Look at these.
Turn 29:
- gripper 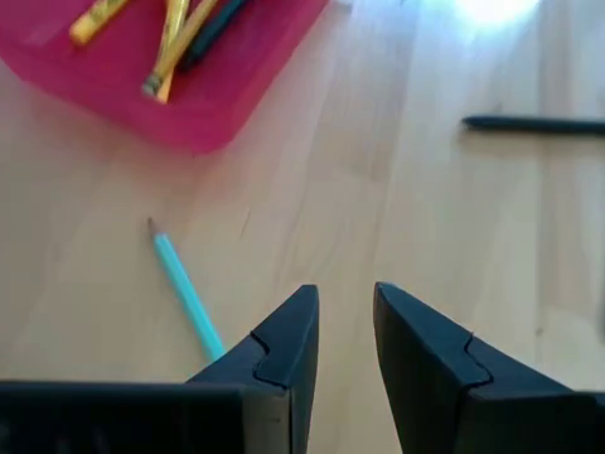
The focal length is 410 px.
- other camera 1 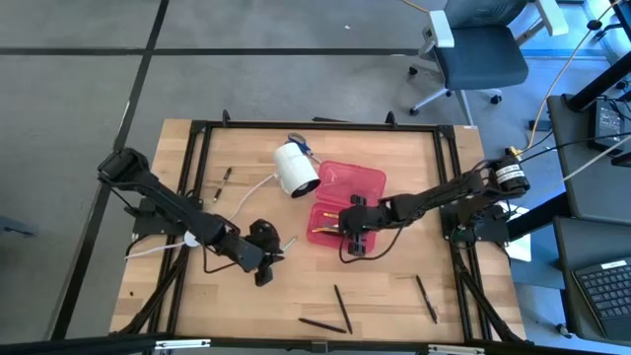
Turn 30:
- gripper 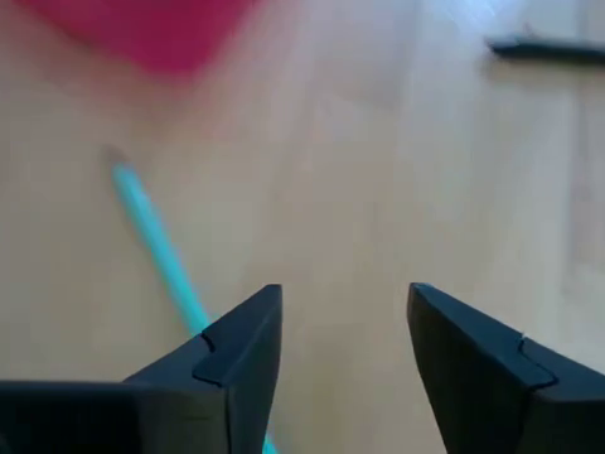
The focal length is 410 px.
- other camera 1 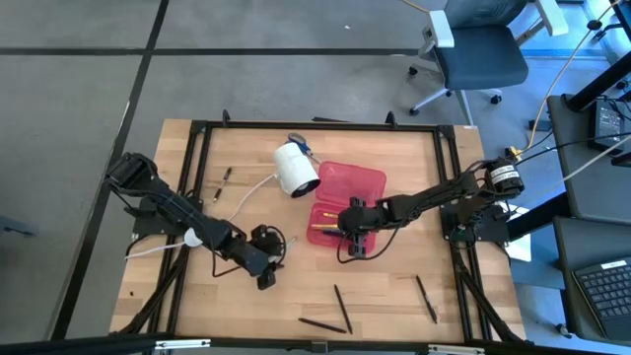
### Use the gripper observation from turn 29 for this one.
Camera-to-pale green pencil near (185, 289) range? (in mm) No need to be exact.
179

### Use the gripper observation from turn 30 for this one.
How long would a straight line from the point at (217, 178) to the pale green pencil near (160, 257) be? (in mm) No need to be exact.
39

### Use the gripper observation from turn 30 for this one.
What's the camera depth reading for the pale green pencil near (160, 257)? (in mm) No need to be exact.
150

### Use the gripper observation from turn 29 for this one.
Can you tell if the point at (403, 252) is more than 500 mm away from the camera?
no

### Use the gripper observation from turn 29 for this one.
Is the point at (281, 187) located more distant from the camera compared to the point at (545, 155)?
no

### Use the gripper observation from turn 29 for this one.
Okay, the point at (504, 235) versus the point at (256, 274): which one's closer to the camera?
point at (256, 274)

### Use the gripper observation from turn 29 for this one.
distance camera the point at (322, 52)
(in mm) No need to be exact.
257

